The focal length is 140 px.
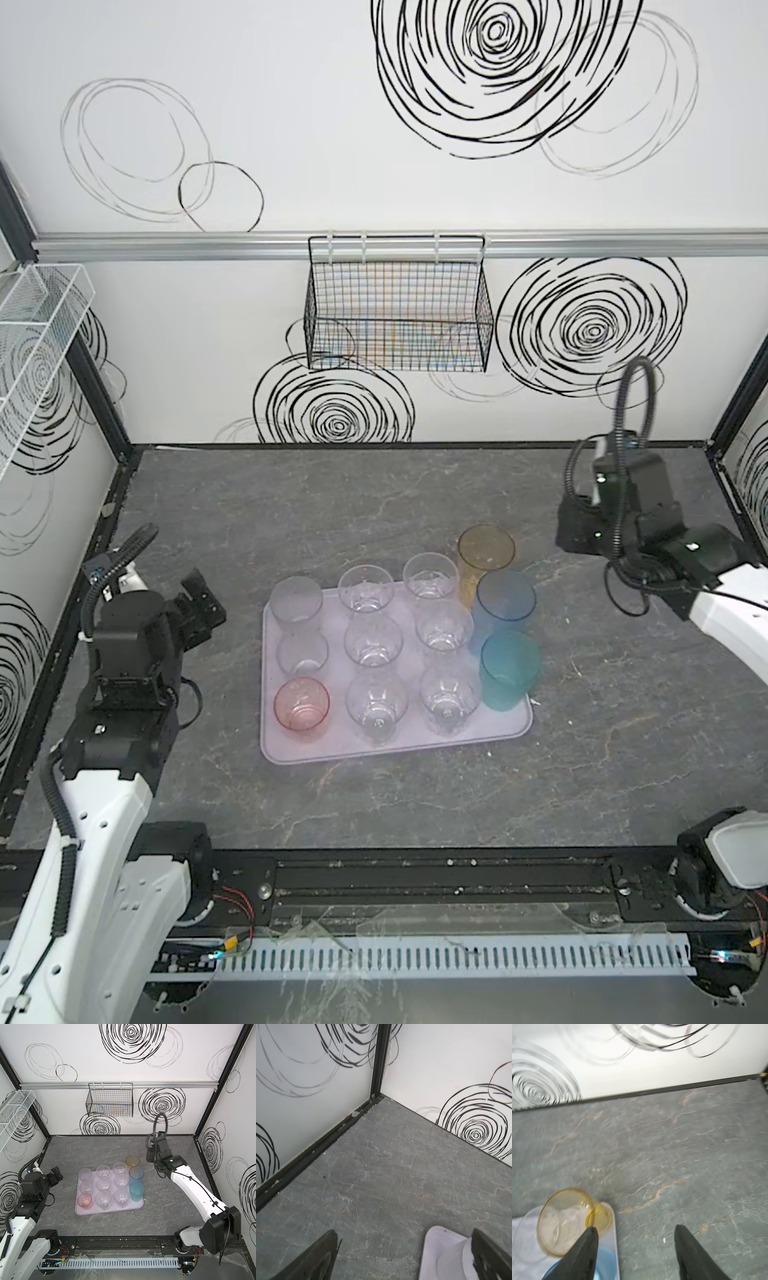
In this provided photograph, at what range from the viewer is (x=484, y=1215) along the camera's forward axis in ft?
1.126

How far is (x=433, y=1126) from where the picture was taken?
0.522 metres

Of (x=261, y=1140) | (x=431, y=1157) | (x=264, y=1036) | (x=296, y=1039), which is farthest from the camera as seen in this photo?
(x=431, y=1157)

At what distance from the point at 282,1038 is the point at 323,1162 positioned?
214 mm

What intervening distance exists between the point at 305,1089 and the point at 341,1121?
0.170 m

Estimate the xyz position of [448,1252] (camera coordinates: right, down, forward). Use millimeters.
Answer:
(113, 163, 232)

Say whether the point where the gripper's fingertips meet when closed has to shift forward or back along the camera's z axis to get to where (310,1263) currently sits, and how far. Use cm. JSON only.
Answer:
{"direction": "back", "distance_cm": 1.9}

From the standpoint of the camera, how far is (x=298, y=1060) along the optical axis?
0.294 m

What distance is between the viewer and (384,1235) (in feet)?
0.920

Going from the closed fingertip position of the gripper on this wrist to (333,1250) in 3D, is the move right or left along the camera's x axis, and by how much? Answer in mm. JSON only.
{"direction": "left", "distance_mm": 44}

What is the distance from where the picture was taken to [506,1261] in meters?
0.057

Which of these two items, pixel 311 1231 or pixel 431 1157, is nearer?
pixel 311 1231

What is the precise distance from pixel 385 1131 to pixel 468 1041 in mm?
348

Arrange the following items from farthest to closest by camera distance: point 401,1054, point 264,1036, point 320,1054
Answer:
point 401,1054, point 320,1054, point 264,1036

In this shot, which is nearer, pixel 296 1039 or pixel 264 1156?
pixel 296 1039

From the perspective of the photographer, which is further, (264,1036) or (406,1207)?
(406,1207)

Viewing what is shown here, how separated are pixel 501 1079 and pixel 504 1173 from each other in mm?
294

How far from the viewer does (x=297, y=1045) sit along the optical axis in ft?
0.922

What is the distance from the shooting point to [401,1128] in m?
0.475

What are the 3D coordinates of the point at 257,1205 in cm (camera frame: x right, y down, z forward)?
(-22.3, 9.1, 29.4)

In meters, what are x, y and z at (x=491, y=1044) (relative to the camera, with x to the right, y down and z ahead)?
(0.303, -0.286, 0.367)

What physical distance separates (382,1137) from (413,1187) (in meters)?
0.168

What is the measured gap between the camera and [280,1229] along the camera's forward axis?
0.869ft

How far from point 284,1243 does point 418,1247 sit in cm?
23.2

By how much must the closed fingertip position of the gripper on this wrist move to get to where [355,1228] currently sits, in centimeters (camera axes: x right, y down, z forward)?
(-6.6, 8.4, 18.9)

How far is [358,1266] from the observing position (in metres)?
0.248

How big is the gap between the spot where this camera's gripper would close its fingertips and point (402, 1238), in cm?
22.1
